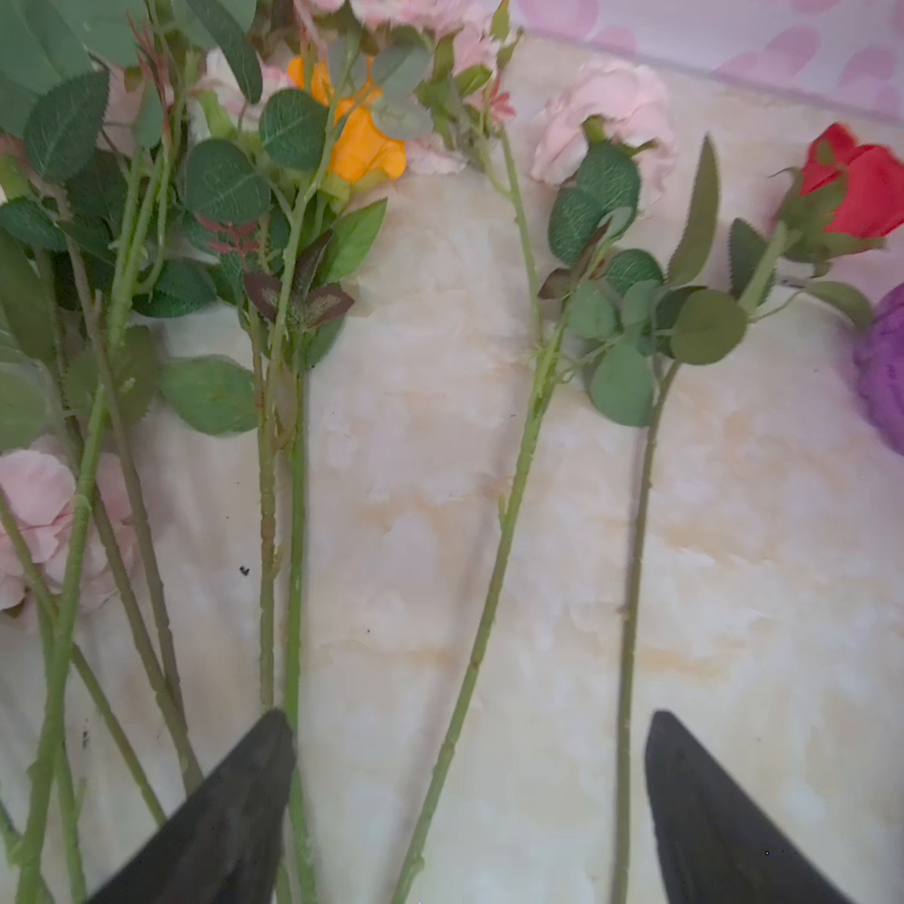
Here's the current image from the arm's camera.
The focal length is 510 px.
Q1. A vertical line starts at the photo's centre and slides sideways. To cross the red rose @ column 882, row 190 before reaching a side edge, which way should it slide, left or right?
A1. right

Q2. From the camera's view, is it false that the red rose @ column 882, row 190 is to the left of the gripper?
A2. yes

